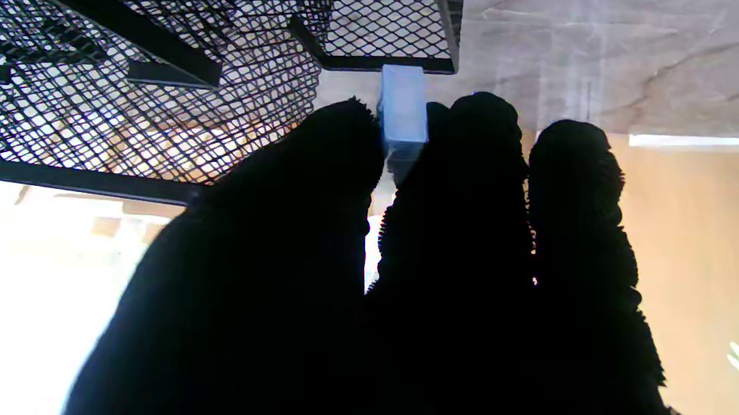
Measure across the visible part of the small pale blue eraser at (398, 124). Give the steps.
Actual size ~ 1.0 cm
Edge pixels: (381, 126), (426, 122)
Size in the image = sqrt((426 - 381)**2 + (126 - 122)**2) = 45 px
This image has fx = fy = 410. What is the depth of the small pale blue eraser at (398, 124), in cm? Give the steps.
Distance from the camera = focal length * actual size / size in the image = 410 * 1.0 / 45 = 9.1 cm
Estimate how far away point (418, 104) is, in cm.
9.7
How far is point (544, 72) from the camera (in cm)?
23.7
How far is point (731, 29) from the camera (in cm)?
17.1
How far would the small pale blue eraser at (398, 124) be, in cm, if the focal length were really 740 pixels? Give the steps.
Distance from the camera = focal length * actual size / size in the image = 740 * 1.0 / 45 = 16.4 cm
